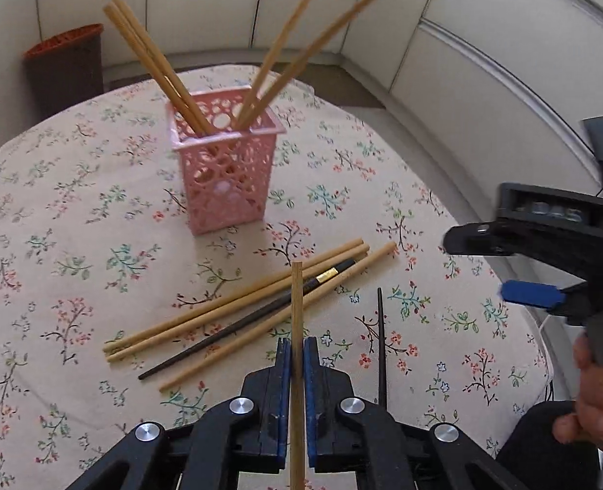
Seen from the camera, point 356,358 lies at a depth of 22 cm.
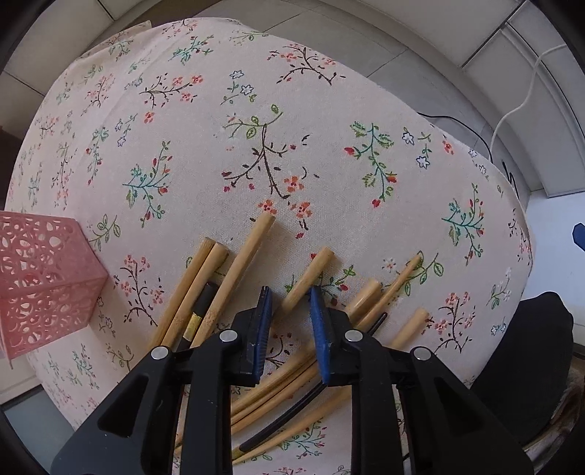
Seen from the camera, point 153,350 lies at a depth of 7 cm.
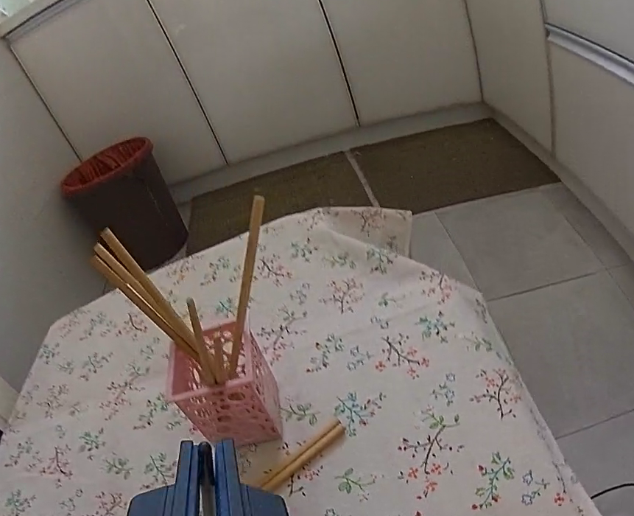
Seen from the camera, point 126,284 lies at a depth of 38 cm.
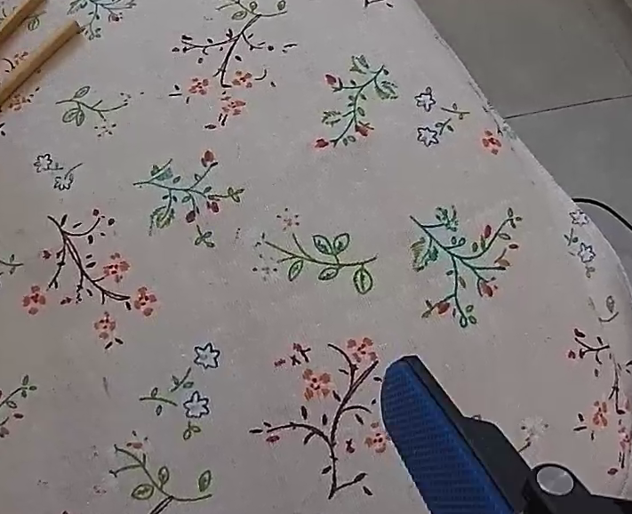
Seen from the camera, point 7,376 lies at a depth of 18 cm.
